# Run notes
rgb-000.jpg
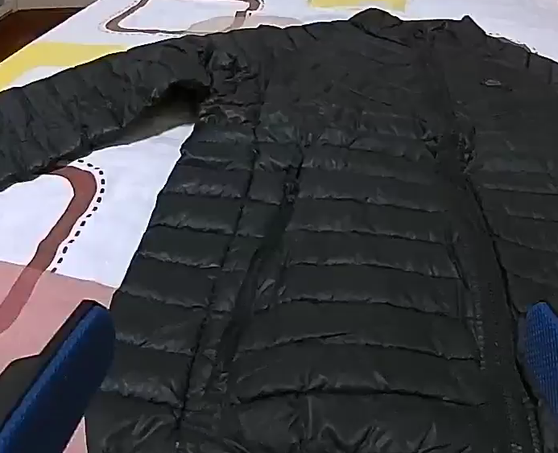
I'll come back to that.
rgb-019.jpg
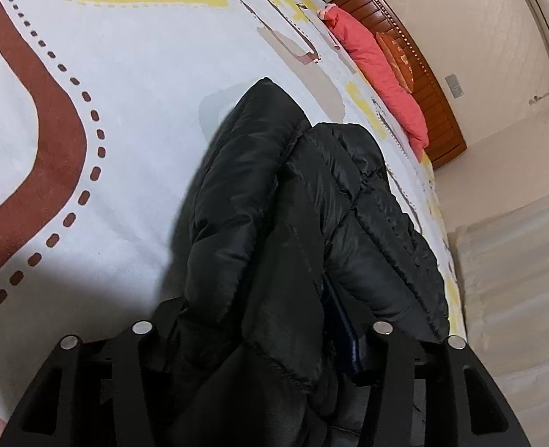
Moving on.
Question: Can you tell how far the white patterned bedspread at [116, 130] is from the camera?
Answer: 10.3 centimeters

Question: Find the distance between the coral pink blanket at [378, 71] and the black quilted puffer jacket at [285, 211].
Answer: 127.1 centimeters

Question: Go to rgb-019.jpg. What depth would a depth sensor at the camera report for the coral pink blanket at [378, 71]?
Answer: 103.1 centimeters

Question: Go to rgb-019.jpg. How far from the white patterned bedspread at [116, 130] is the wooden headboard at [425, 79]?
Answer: 189.3 centimeters

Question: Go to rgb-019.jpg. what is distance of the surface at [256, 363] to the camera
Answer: 7.0 centimeters

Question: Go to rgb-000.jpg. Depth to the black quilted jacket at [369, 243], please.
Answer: 34.7 centimeters

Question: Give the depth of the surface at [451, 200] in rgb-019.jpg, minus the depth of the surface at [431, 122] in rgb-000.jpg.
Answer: 90.2 centimeters

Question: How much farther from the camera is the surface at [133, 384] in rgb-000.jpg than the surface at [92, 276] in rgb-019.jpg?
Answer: 19.1 centimeters

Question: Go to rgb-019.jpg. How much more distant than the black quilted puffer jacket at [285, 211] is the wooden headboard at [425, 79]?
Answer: 123.1 centimeters

